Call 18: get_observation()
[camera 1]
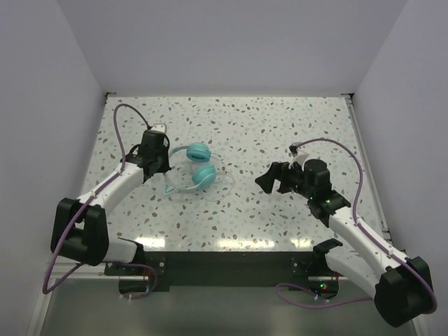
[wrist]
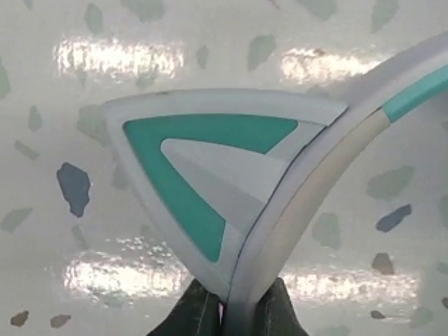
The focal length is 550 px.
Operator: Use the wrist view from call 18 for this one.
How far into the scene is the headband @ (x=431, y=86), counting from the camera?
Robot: 10.8 cm from the camera.
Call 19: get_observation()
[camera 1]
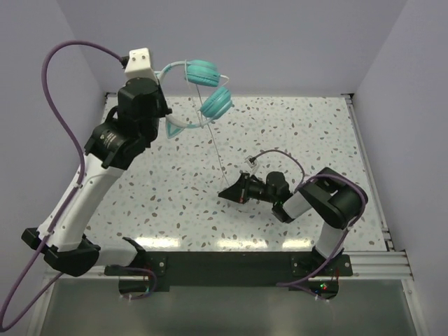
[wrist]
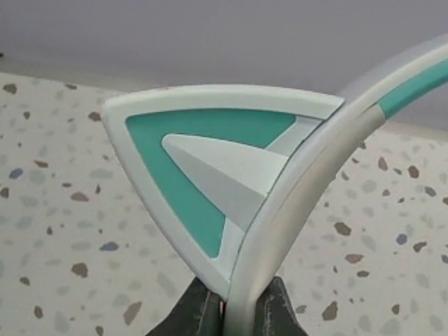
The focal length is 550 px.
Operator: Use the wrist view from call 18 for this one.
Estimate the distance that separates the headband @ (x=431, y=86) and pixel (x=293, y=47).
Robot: Straight line: 11.3 cm.
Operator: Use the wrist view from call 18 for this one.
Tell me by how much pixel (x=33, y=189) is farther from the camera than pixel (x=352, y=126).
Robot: Just about 11.5 cm.
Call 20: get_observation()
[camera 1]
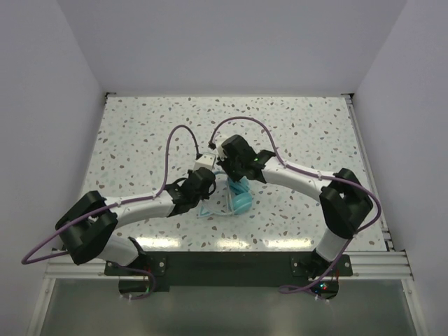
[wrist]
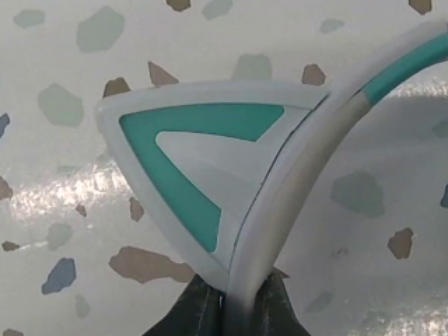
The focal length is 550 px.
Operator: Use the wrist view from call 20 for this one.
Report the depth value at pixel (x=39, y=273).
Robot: I'd estimate 20.2 cm.
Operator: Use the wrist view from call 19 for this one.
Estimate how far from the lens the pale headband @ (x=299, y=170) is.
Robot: Estimated at 11.5 cm.
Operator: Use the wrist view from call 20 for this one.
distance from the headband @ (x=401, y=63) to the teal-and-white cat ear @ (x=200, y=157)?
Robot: About 4.9 cm.
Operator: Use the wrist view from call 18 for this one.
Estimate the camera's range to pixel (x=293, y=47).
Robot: The depth is 21.5 cm.
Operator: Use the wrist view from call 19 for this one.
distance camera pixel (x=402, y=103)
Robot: Maybe 11.1 cm.
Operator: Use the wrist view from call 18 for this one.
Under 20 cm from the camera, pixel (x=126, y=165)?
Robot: Yes.
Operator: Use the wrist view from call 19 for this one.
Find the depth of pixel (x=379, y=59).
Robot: Depth: 64.3 cm.
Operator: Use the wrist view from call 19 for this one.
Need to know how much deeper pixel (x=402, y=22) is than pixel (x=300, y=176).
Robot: Pixel (x=402, y=22) is farther by 47.9 cm.
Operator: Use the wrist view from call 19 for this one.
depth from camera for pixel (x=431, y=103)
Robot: 69.4 cm.
